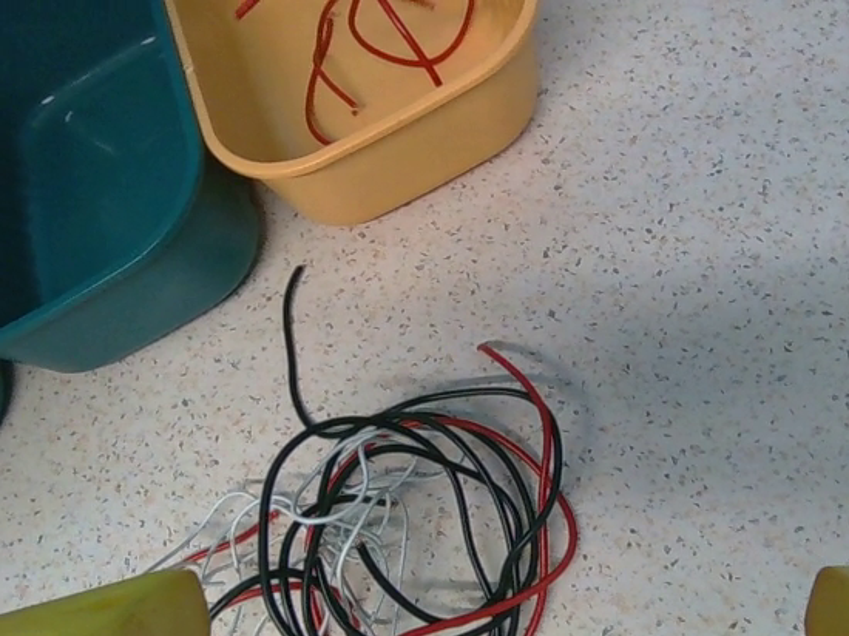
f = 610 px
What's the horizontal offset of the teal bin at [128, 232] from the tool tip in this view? 215 mm left.
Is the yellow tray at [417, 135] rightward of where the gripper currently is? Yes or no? No.
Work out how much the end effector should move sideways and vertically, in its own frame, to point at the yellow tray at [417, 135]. 36 mm left, 51 mm up.
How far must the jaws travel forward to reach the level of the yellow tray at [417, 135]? Roughly 204 mm.
